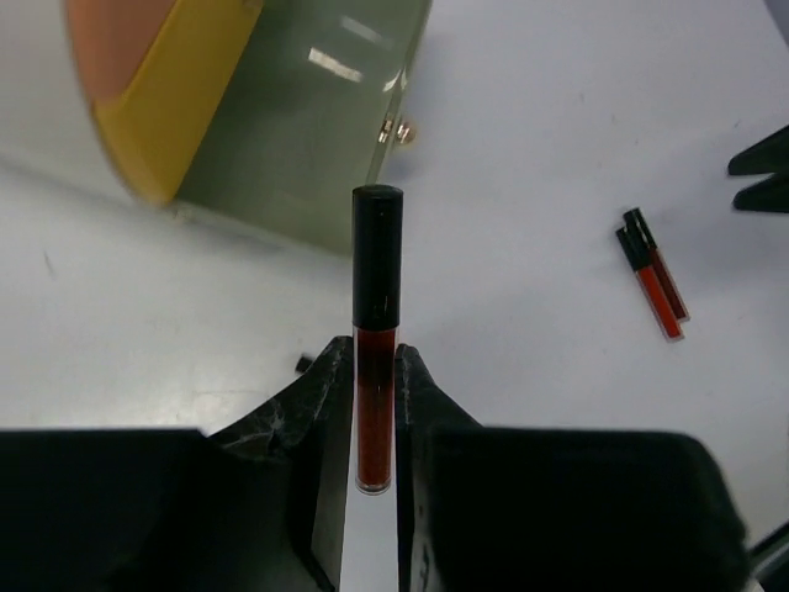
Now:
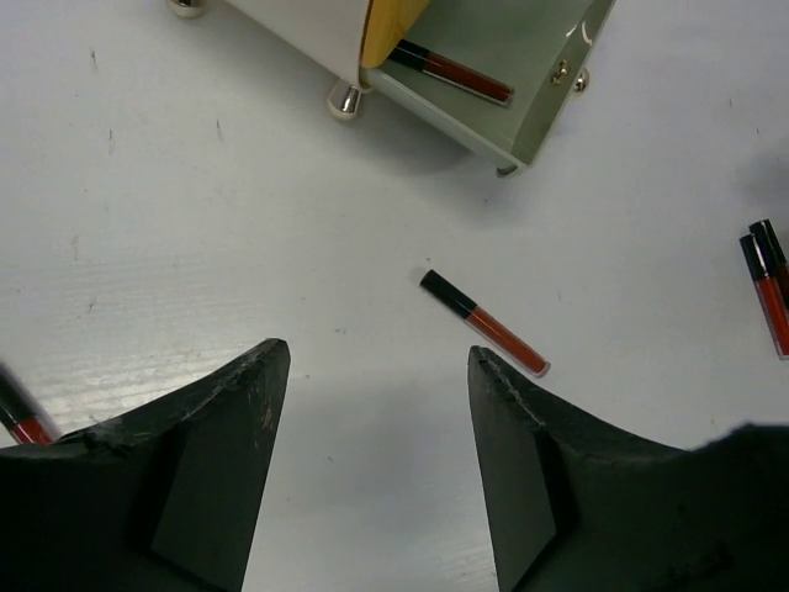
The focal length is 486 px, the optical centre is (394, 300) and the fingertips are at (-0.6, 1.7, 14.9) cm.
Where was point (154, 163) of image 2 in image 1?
out of view
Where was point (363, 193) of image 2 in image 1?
[218, 290]
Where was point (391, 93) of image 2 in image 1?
[200, 215]
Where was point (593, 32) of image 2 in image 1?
[408, 74]
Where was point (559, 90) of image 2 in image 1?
[382, 149]
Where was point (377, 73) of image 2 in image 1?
[177, 203]
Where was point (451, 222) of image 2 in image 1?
[316, 296]
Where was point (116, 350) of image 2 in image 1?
out of view
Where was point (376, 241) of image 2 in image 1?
[242, 337]
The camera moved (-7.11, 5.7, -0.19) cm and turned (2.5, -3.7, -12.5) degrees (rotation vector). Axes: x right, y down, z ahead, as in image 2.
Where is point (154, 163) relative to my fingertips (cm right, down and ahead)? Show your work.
Same point in image 1: out of view, so can't triangulate
Depth ≈ 29.7 cm
Right of the camera ≈ -14.8 cm
Down from the camera ≈ -8.5 cm
Offset = (right, down, depth) - fingertips = (-14.8, -8.5, 29.7) - (-0.6, 1.7, 14.9) = (-14.2, -10.2, 14.8) cm
Between the fingers? no
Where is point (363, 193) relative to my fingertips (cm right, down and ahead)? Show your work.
Same point in image 1: (218, 290)
Lens distortion: small
Corrected for the turn = (218, 290) rotated by (-2.5, 3.7, 12.5) degrees = (257, 277)
Parallax in x = 257 - 363 = -106 px
Pixels from centre = 257 - 394 = -137 px
Depth = (focal length * move right - pixels from centre * move ahead) / parallax = (486 * (-7.11) - (-137) * (-0.19)) / (-106) = (-3455.46 - 26.03) / (-106) = -3481.49 / (-106) = 32.8 cm
Right of the camera = (x - centre x) * depth / focal length = (363 - 394) * 32.8 / 486 = -2.1 cm
Down from the camera = (y - centre y) * depth / focal length = (193 - 300) * 32.8 / 486 = -7.2 cm
Offset = (right, down, depth) - fingertips = (-2.1, -7.2, 32.8) - (-0.6, 1.7, 14.9) = (-1.5, -8.9, 17.9) cm
Between the fingers? no
